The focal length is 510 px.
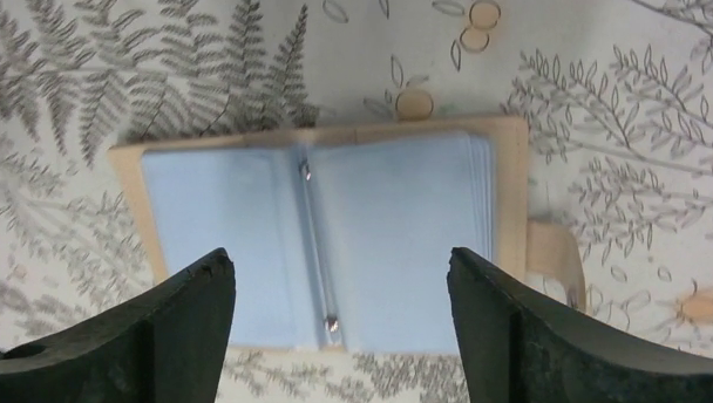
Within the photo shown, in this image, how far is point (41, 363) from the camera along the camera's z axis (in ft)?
0.22

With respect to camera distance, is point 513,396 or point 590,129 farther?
point 590,129

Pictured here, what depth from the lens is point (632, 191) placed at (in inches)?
6.96

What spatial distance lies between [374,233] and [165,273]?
101 mm

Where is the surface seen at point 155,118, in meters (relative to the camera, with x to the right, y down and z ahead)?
(-0.079, -0.032, 0.196)

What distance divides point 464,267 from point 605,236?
0.08 meters

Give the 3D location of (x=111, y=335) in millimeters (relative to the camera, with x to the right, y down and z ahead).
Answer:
(-41, 22, 83)

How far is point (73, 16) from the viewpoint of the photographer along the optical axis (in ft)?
0.60

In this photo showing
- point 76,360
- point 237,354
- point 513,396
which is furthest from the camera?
point 237,354

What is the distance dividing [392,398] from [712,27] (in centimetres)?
19.2

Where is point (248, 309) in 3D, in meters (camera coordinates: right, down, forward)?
(-0.047, 0.047, 0.220)

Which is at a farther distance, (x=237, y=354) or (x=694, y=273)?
(x=237, y=354)

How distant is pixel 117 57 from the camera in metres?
0.19

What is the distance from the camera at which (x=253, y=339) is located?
0.23 m

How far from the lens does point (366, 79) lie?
0.17 metres

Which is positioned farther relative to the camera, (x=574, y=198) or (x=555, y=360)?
(x=574, y=198)

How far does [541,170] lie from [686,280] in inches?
2.75

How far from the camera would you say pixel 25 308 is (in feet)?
0.84

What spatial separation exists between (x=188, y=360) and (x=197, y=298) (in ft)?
0.04

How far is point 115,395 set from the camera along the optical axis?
7.2cm

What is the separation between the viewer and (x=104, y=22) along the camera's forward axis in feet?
0.60

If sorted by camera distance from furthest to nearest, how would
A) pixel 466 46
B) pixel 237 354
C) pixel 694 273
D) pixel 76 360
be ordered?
1. pixel 237 354
2. pixel 694 273
3. pixel 466 46
4. pixel 76 360

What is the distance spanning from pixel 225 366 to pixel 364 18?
178mm
